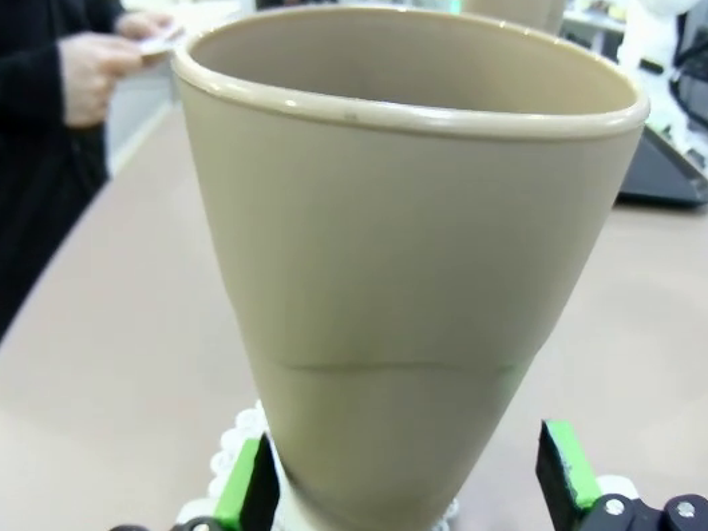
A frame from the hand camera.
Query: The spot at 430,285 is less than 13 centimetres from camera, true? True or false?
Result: True.
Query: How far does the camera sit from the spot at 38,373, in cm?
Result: 21.0 centimetres.
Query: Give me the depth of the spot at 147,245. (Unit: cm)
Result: 29.7 centimetres.
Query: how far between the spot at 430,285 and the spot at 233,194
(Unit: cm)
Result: 3.0 centimetres.
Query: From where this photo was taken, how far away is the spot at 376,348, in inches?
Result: 3.0 inches.
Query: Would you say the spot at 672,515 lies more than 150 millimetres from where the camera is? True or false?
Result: False.
